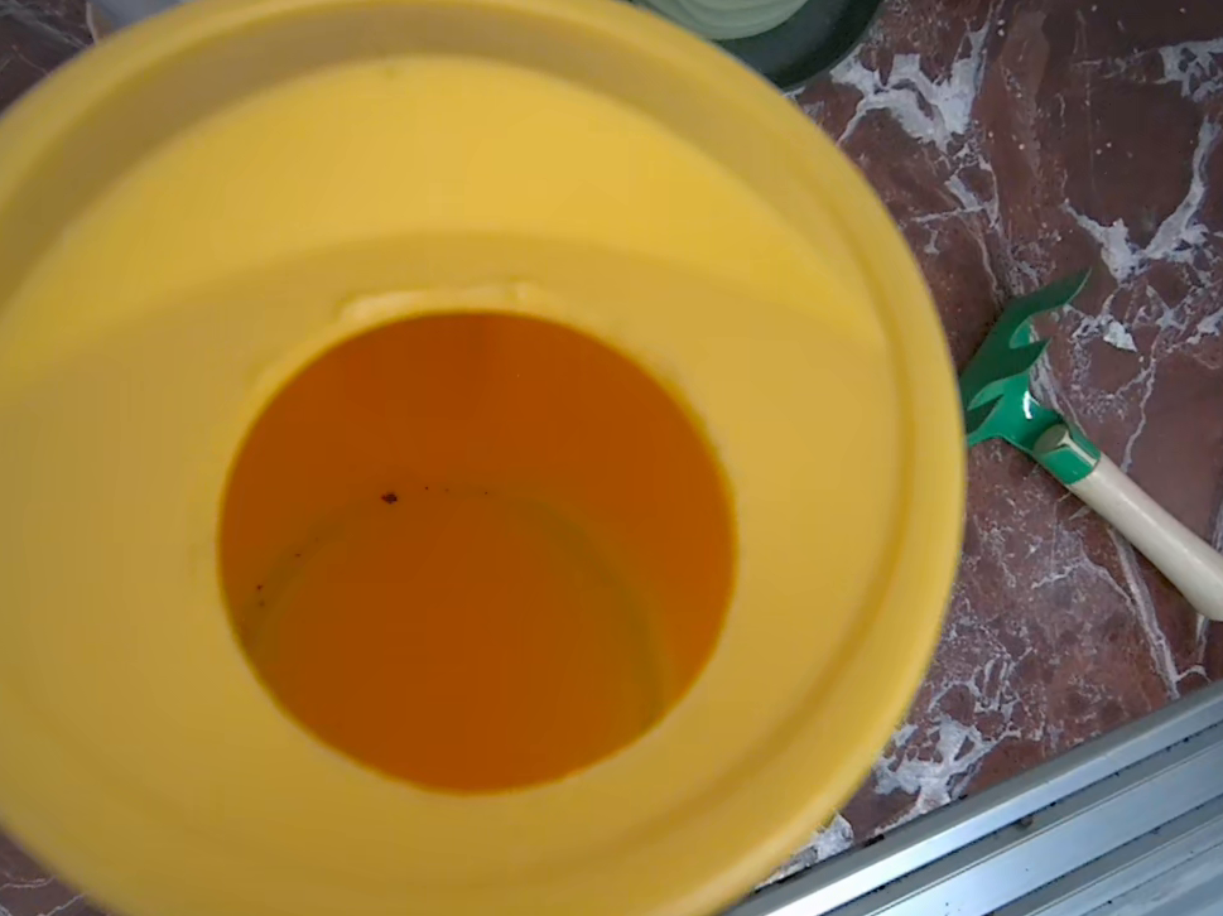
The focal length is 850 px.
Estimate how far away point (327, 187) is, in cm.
6.5
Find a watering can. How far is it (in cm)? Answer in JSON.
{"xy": [492, 293], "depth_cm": 6.6}
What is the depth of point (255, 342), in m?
0.063
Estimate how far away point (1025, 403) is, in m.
0.332
